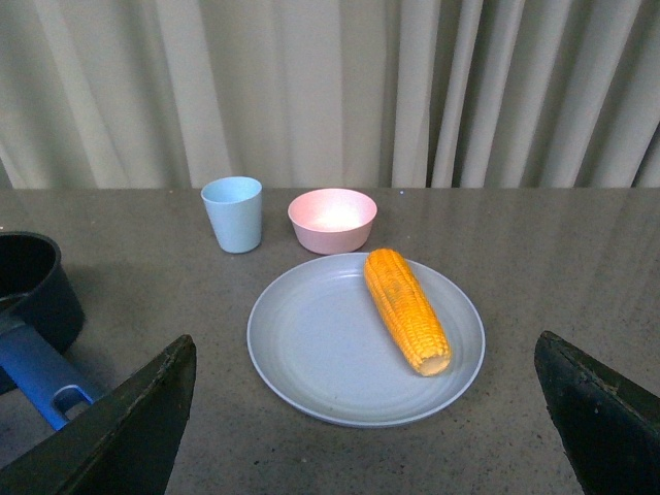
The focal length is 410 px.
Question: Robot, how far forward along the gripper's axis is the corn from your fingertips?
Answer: 22.7 cm

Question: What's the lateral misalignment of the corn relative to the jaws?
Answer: 6.2 cm to the right

